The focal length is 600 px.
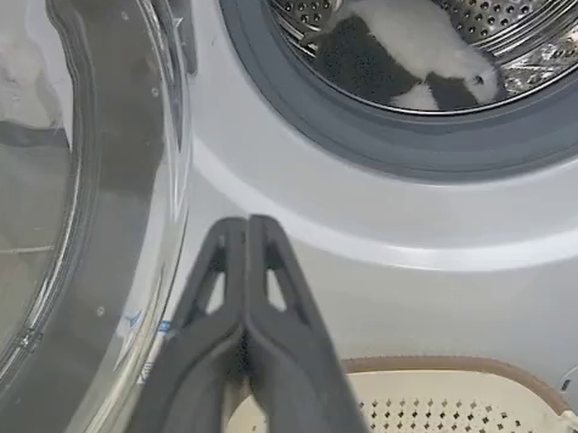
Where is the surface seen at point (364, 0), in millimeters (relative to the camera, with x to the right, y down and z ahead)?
(79, -227, 620)

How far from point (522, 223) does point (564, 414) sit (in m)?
0.16

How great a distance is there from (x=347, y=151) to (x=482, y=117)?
116 millimetres

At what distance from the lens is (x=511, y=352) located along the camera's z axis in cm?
56.9

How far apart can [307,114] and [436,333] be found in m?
0.25

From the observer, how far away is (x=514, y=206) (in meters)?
0.49

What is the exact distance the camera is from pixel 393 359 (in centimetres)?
54.0

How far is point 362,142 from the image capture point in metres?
0.47

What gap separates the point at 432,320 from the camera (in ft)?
1.81

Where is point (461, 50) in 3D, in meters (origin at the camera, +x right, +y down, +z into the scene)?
(0.183, -0.176, 0.633)

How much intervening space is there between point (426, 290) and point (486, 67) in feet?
0.86

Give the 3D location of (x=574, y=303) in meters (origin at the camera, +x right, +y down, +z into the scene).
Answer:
(0.245, 0.075, 0.523)

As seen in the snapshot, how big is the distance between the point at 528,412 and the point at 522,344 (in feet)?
0.20

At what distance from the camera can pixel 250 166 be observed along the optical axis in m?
0.49

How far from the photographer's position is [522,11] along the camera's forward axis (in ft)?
2.32

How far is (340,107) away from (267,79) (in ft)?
0.23

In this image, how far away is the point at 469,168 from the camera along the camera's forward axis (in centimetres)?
47.4

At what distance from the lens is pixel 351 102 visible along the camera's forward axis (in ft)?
1.66
